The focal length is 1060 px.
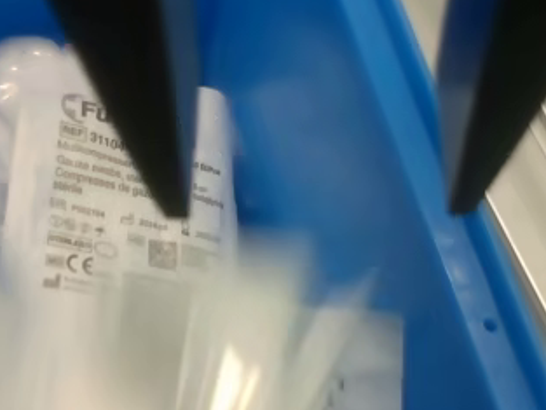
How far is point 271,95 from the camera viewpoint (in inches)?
11.69

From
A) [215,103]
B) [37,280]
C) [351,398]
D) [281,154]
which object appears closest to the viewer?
[351,398]

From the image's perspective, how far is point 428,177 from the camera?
21.8 centimetres

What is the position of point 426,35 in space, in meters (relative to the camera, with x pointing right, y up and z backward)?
(0.058, 0.064, -0.406)

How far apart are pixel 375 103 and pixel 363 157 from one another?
0.01m

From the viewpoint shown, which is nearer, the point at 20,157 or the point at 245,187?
the point at 20,157

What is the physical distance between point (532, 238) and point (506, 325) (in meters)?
0.17

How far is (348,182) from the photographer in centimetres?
24.9

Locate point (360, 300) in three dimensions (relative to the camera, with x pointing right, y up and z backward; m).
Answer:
(0.021, -0.023, -0.250)

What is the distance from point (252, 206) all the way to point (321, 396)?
4.11 inches

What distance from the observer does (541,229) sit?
1.214ft

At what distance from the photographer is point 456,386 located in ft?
0.68

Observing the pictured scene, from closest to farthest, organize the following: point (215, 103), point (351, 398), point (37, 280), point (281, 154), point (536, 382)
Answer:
1. point (536, 382)
2. point (351, 398)
3. point (37, 280)
4. point (281, 154)
5. point (215, 103)

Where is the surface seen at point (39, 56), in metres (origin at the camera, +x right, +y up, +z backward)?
(-0.067, 0.042, -0.308)

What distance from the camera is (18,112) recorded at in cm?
29.7

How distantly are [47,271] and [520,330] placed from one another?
0.13 meters

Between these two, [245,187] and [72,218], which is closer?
[72,218]

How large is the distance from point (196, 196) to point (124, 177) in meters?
0.02

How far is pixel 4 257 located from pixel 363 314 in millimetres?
97

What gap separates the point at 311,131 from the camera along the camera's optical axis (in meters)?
0.27

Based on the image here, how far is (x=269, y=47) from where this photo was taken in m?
0.29

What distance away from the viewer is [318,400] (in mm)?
229

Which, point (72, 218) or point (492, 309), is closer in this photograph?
point (492, 309)
